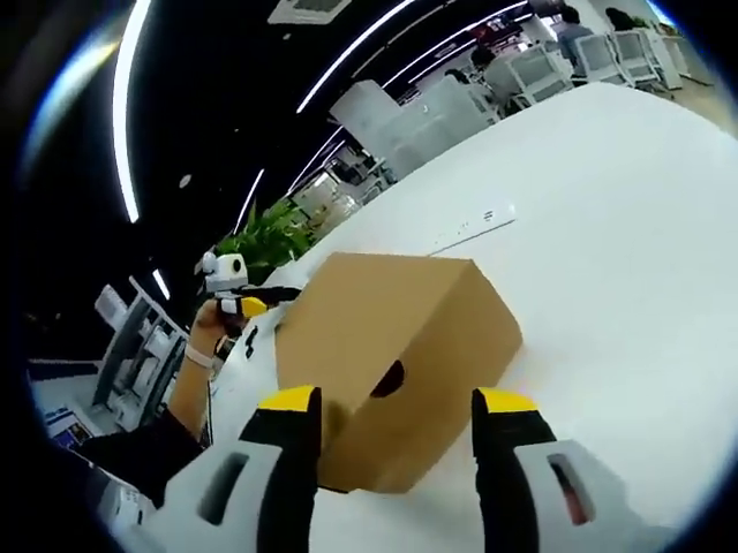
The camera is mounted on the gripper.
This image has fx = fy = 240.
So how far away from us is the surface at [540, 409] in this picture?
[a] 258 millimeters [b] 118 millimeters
[b]
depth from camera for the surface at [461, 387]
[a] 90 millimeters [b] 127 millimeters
[b]
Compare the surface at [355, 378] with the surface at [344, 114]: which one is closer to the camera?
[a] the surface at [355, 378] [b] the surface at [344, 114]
[a]
